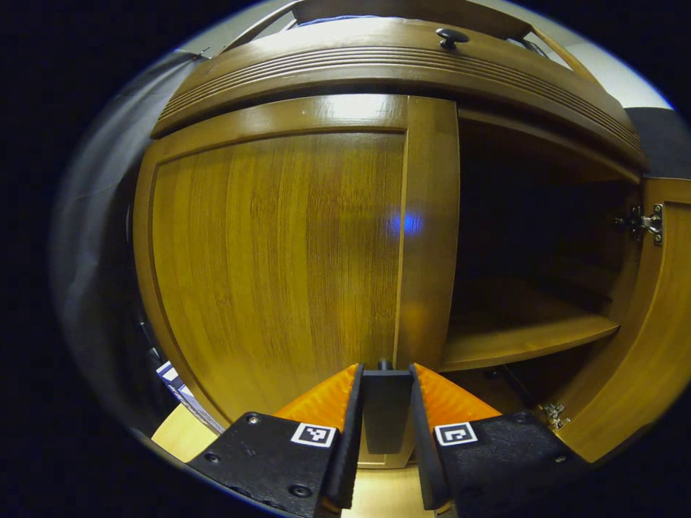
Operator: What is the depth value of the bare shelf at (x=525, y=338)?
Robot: Roughly 15.5 cm.
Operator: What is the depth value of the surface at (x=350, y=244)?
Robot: Roughly 13.5 cm.
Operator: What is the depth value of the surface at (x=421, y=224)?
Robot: Roughly 12.3 cm.
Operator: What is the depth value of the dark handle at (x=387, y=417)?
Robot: Roughly 12.1 cm.
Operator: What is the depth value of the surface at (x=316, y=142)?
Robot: Roughly 12.2 cm.
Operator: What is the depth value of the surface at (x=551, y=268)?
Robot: Roughly 28.8 cm.
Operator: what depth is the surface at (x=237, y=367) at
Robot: The depth is 17.2 cm.
